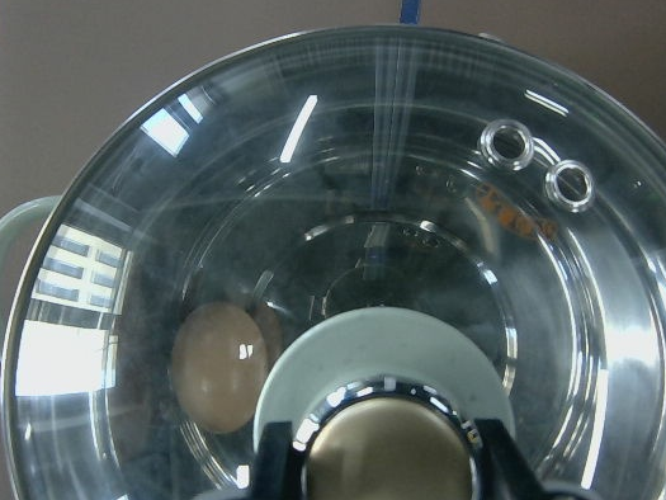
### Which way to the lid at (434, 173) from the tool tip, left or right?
I'd say right.

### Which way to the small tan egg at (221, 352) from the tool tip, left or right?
I'd say left.

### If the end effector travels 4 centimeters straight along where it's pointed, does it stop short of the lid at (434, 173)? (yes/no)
yes

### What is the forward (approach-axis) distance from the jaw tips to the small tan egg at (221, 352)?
4.0 inches more.

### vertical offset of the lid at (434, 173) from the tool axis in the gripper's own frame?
Move the gripper 3.1 inches up.

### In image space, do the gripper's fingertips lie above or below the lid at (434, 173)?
In the 2D image, the gripper's fingertips are below the lid at (434, 173).

